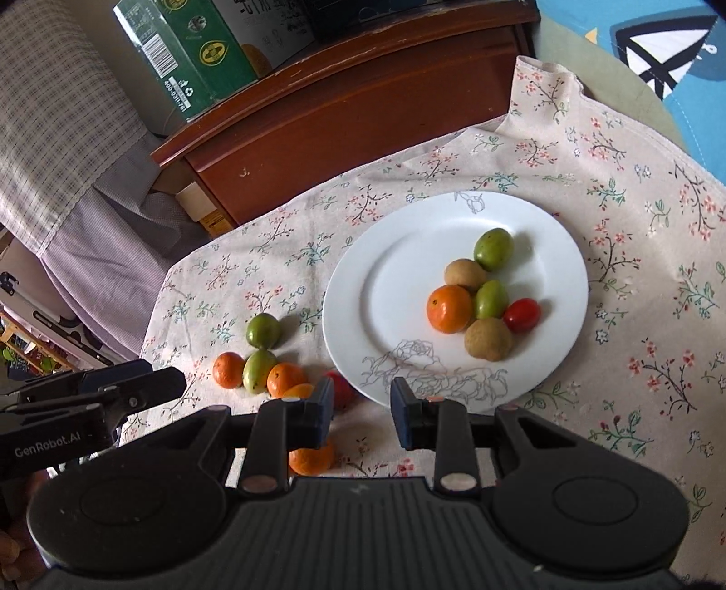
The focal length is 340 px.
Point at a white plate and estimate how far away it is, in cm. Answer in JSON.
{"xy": [379, 335], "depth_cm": 25.1}
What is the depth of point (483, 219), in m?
0.270
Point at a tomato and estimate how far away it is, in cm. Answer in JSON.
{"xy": [522, 314], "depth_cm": 19.5}
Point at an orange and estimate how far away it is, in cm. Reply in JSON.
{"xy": [449, 308], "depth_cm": 20.9}
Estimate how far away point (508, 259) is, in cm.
22.9
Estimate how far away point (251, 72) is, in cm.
28.2
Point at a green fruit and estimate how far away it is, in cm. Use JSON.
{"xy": [495, 246], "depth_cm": 22.6}
